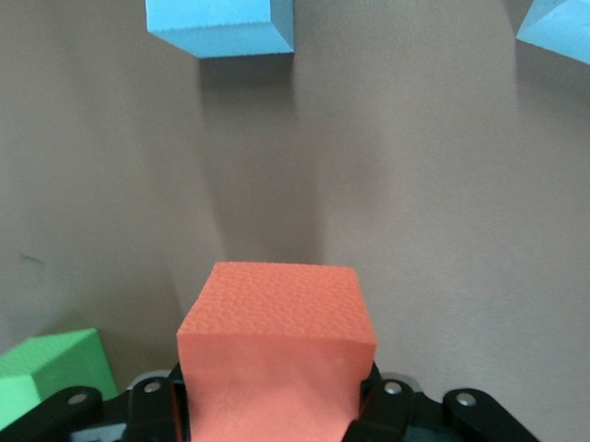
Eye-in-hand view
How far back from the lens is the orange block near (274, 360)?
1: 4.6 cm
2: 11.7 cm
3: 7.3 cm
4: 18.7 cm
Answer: 2: 11.7 cm
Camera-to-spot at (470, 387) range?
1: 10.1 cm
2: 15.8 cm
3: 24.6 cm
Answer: 3: 24.6 cm
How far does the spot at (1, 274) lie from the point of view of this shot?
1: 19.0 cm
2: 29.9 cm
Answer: 2: 29.9 cm
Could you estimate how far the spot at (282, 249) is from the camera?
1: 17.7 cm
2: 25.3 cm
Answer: 2: 25.3 cm
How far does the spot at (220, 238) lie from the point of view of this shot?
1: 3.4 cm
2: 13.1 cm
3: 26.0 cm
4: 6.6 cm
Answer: 3: 26.0 cm
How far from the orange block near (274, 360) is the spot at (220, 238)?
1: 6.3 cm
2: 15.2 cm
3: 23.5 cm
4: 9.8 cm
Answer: 2: 15.2 cm
